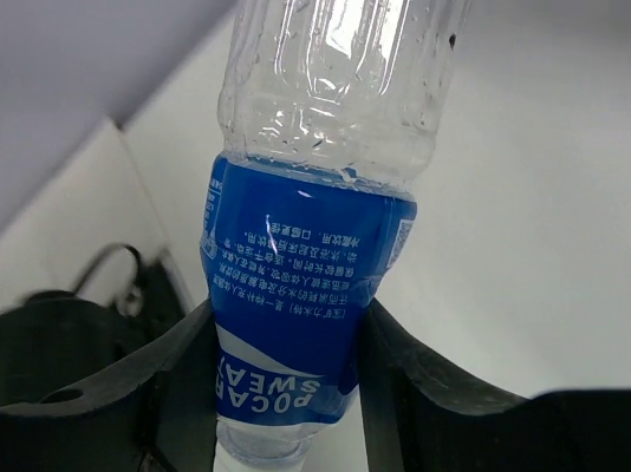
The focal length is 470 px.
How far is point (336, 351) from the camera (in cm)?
12.2
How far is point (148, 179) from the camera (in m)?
0.425
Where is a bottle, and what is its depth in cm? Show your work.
Location: (338, 72)
Endpoints: (207, 199), (400, 248)
Size in the image = √((400 − 207)² + (248 − 199)²) = 199 px
True size ≈ 5.3 cm
Distance from the camera = focal length × true size / size in the image = 470 × 5.3 / 199 = 12.5 cm
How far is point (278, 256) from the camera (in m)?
0.113
